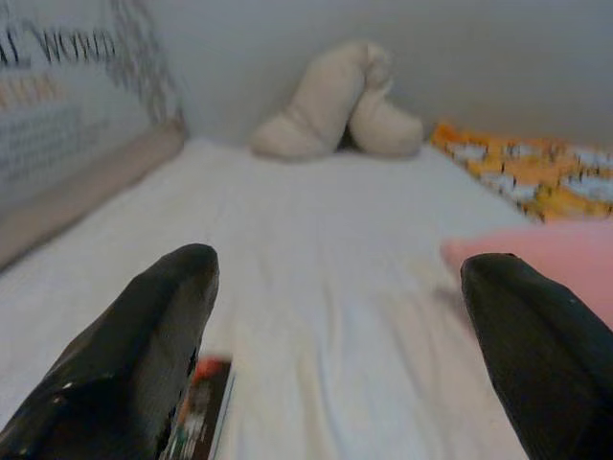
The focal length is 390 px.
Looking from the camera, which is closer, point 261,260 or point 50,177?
point 261,260

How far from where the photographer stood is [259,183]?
0.866 meters

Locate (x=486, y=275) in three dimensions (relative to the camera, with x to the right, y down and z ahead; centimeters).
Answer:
(4.1, 1.0, 9.1)

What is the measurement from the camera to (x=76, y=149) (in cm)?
75.3

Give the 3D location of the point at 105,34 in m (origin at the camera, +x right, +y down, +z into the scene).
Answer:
(-0.476, -0.462, 0.899)

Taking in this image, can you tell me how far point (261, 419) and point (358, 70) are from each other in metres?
0.930

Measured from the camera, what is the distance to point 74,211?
2.251 ft

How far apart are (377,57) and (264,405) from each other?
3.098ft

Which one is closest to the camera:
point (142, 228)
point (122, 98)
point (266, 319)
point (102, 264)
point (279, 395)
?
point (279, 395)

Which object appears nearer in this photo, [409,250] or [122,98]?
[409,250]

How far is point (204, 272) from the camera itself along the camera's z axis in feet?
0.307

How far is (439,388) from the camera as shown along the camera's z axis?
35.6 centimetres

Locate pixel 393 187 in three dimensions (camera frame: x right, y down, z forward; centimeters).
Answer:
(18.1, -9.8, 85.4)

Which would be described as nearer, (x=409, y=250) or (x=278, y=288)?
(x=278, y=288)

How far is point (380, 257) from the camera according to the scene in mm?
581

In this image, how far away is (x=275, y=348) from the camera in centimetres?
40.2

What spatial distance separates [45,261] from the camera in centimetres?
56.0

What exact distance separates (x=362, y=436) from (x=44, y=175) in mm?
664

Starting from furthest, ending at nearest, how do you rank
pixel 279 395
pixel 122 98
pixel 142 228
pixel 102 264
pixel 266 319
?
pixel 122 98 > pixel 142 228 > pixel 102 264 > pixel 266 319 > pixel 279 395

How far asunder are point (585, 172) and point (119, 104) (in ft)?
3.673

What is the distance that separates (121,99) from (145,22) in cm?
32.8

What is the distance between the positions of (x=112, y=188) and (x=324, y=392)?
26.13 inches

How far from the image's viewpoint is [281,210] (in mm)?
741
